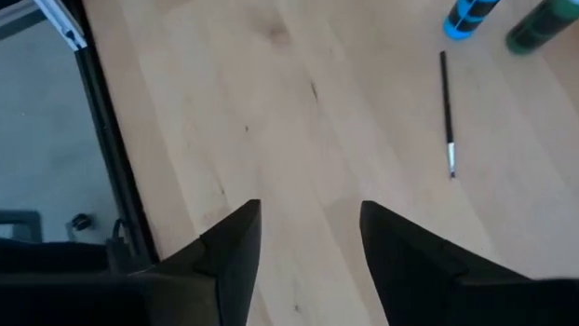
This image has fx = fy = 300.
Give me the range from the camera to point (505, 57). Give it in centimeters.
It's 32.9 cm away.
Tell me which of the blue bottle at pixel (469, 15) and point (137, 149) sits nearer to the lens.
The blue bottle at pixel (469, 15), I think.
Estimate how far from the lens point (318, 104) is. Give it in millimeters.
About 342 mm from the camera.
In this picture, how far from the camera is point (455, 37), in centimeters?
Roughly 33.5 cm from the viewpoint.
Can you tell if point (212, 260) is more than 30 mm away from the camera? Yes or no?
yes
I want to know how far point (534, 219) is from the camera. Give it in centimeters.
Roughly 30.1 cm.
